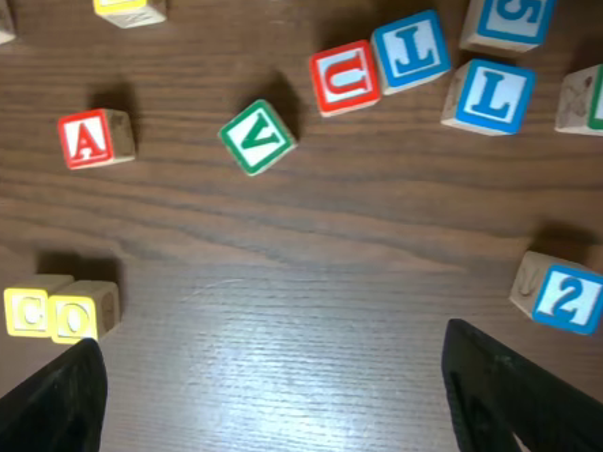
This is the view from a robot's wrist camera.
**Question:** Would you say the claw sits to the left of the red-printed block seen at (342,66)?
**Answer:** yep

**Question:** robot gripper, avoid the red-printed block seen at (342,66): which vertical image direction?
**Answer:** down

